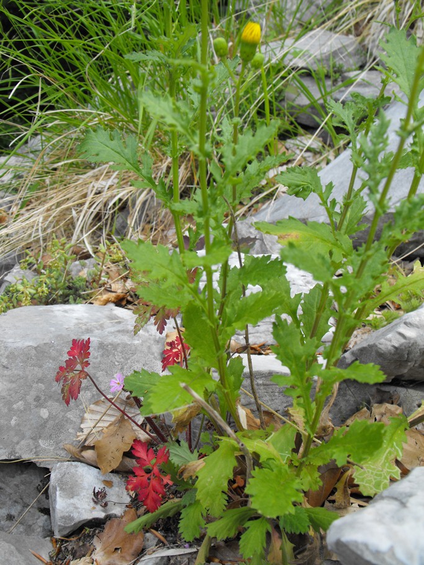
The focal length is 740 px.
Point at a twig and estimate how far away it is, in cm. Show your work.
Pixel: (223, 426)
Edges: (185, 383), (251, 469)
Size in the image = sqrt((251 - 185)^2 + (469 - 383)^2) = 108 px
True size: about 8.7 cm
Depth = focal length * true size / size in the image = 740 * 8.7 / 108 = 59.6 cm
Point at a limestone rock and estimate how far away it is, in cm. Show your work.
Pixel: (318, 51)
Edges: (265, 50), (364, 54)
Size in the image = sqrt((364 - 265)^2 + (54 - 50)^2) = 99 px
True size: about 18.0 cm
Depth = focal length * true size / size in the image = 740 * 18.0 / 99 = 134.5 cm
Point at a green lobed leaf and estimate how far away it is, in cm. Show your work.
Pixel: (309, 237)
Edges: (256, 222), (350, 248)
Size in the image = sqrt((350 - 256)^2 + (248 - 222)^2) = 98 px
True size: about 8.3 cm
Depth = focal length * true size / size in the image = 740 * 8.3 / 98 = 62.7 cm
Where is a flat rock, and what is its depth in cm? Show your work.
Pixel: (81, 496)
Edges: (50, 501), (125, 490)
Size in the image = sqrt((125 - 50)^2 + (501 - 490)^2) = 76 px
True size: about 7.2 cm
Depth = focal length * true size / size in the image = 740 * 7.2 / 76 = 70.1 cm
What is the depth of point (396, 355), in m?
0.716
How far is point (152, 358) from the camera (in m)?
0.805
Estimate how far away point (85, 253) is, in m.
1.101
